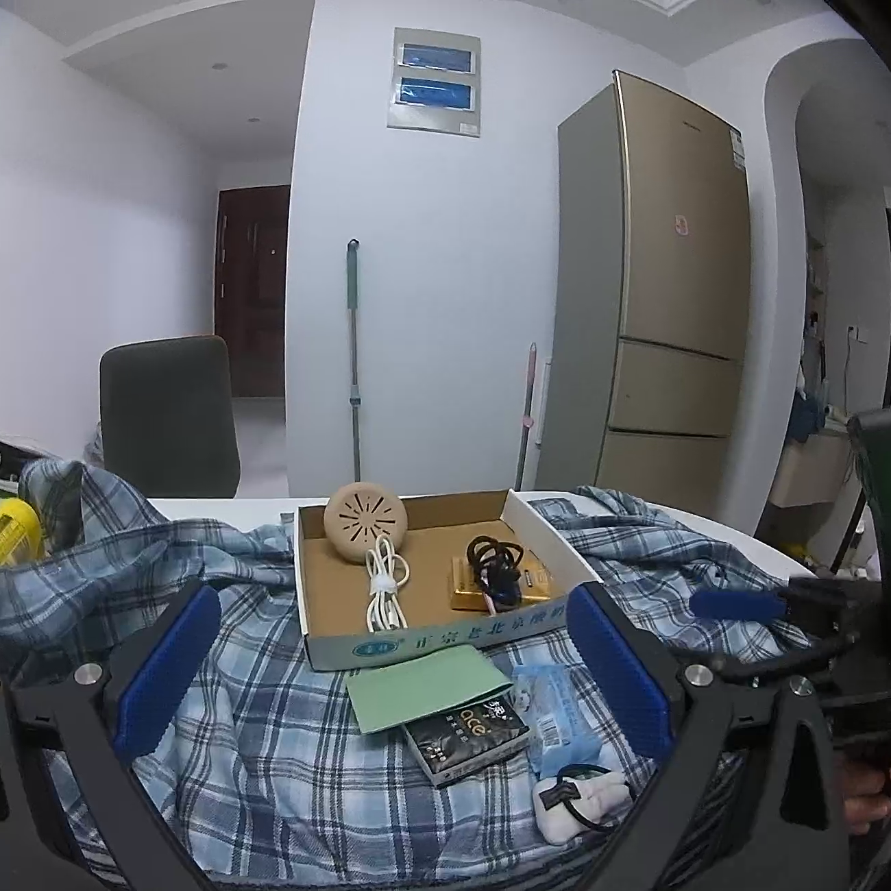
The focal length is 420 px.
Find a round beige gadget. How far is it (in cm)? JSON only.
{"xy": [361, 512], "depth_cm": 41.1}
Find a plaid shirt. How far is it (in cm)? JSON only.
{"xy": [262, 774], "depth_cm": 18.3}
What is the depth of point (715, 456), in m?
1.077
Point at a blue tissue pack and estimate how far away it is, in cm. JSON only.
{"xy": [544, 694], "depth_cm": 22.3}
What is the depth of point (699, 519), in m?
0.515
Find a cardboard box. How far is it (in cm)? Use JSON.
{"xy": [331, 586], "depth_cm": 36.6}
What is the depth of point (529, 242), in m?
1.293
